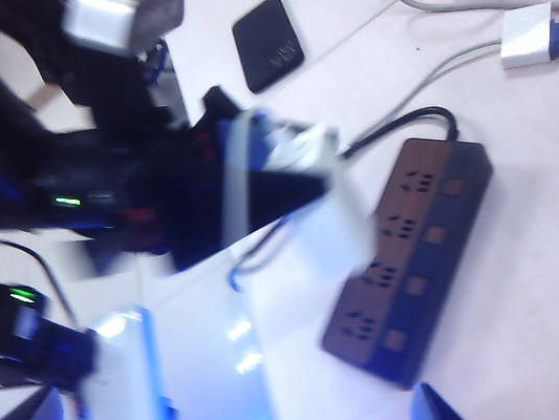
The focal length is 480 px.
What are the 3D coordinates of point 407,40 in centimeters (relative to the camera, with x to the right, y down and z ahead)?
(14.1, -18.7, 52.6)

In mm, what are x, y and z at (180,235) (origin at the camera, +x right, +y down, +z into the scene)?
(-47, 12, 226)

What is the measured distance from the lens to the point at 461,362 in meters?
0.346

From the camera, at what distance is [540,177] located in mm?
378

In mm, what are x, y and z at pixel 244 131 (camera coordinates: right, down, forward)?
(-19, -44, 267)

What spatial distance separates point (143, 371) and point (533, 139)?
1.429ft

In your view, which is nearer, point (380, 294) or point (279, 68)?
point (380, 294)

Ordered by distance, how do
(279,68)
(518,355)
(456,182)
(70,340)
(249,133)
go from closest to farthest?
(249,133) < (518,355) < (456,182) < (70,340) < (279,68)

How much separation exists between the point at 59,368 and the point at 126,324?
0.274 feet

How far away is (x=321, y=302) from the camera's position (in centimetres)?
43.1

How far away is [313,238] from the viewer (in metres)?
0.240

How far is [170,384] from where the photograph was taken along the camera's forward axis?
480 millimetres

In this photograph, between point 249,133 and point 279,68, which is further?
point 279,68

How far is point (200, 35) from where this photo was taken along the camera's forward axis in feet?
2.562

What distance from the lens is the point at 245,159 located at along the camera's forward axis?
0.266 metres

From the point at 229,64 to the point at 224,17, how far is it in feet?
0.396

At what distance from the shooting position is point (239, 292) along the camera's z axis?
1.599ft

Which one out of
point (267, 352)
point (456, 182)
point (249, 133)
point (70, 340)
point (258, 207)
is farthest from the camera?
point (70, 340)

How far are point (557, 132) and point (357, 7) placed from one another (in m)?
0.312

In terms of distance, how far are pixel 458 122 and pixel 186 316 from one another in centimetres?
33.7

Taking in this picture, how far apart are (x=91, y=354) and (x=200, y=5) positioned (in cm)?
59.7

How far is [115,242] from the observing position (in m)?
0.219
